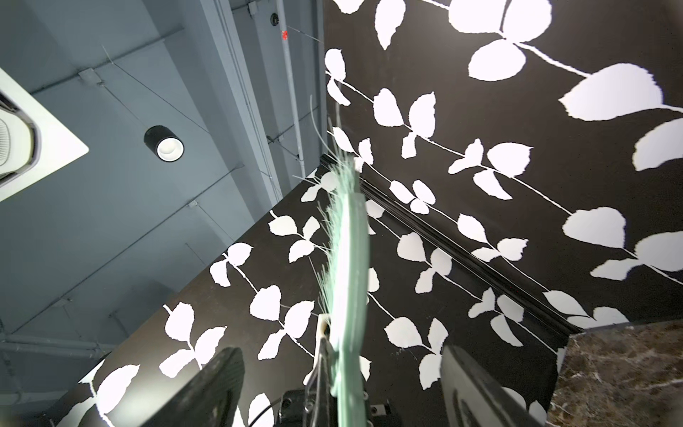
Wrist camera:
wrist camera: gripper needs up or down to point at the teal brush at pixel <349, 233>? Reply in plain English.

Shift up.

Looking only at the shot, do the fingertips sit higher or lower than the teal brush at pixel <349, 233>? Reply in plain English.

The fingertips are lower in the shot.

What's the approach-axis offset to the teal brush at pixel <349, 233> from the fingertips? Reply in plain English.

It's 34 millimeters.

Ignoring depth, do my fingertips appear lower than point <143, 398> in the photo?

No.

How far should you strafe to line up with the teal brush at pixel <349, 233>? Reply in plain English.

4 millimeters right.

